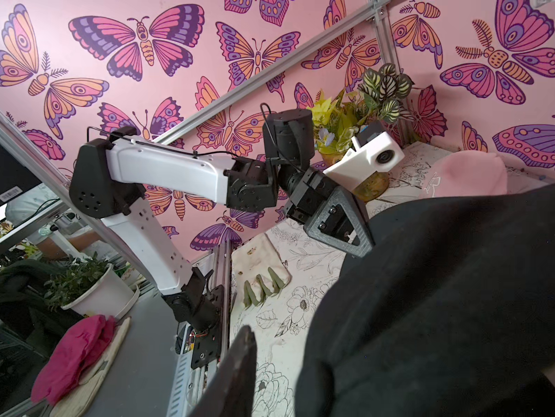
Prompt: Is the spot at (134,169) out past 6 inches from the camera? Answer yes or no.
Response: yes

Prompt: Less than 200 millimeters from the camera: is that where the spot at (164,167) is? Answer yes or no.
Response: no

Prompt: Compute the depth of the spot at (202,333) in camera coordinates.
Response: 57.2 centimeters

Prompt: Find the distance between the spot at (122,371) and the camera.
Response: 63.2 centimeters

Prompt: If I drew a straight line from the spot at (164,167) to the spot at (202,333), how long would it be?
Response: 40.4 centimeters

